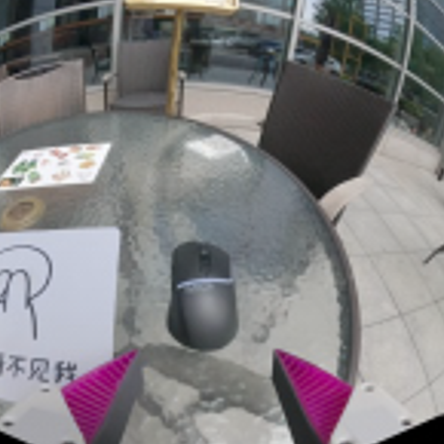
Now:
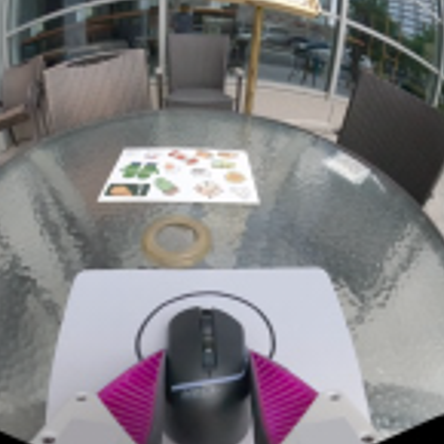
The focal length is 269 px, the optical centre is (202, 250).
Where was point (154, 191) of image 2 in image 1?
[25, 181]
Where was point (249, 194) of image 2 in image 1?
[89, 176]
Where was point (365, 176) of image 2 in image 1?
[228, 152]
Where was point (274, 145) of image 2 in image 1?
[148, 135]
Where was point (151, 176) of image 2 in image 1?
[29, 169]
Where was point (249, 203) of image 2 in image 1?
[85, 183]
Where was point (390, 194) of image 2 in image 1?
[253, 166]
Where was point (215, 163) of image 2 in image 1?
[79, 155]
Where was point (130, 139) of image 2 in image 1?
[31, 142]
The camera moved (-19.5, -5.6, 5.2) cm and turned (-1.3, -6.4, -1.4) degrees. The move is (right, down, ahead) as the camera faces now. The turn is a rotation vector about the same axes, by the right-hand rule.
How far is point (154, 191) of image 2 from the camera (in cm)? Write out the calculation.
Match in image 1: (25, 181)
Lens distortion: too large to triangulate
Depth by eye: about 35.3 cm
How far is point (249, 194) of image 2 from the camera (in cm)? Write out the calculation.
Match in image 1: (89, 176)
Lens distortion: too large to triangulate
Depth by eye: about 35.6 cm
